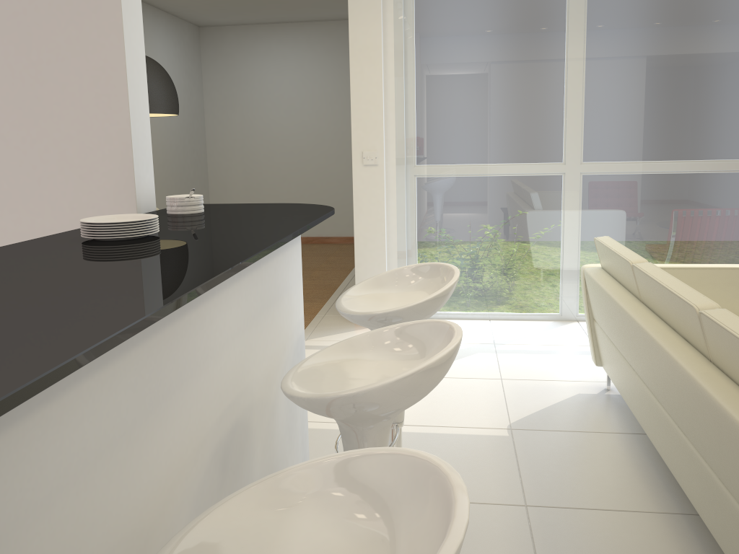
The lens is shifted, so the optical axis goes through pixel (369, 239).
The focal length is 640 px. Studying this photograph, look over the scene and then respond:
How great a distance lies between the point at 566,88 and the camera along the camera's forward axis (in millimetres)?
4920

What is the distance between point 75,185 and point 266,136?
23.3 ft

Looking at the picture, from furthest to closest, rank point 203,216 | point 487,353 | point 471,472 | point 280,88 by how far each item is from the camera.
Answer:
point 280,88, point 487,353, point 471,472, point 203,216

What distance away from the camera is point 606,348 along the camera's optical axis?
11.1ft

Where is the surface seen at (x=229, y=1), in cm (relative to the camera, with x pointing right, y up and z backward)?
(-170, 288, -775)

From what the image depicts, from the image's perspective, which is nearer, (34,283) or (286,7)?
(34,283)

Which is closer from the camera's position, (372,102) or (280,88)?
(372,102)

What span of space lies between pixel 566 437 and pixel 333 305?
3.00 m

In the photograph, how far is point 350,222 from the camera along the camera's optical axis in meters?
9.43

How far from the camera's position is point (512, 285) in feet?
17.1

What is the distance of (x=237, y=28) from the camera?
922cm

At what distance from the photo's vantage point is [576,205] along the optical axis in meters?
5.03

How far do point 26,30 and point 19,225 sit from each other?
2.42ft

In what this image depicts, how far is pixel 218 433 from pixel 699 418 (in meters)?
1.44

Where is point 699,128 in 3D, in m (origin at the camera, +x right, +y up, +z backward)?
(2.50, 0.84, -4.84)

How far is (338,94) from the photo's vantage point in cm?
917

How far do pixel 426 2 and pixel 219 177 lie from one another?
5427 mm

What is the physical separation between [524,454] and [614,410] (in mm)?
764

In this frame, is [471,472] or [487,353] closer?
[471,472]

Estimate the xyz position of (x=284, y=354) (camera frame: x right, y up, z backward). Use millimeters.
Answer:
(-284, -386, -2138)

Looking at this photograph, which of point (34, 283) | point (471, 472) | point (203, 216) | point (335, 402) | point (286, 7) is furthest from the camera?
point (286, 7)

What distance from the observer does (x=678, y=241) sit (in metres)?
4.98

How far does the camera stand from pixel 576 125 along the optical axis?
4.94 meters
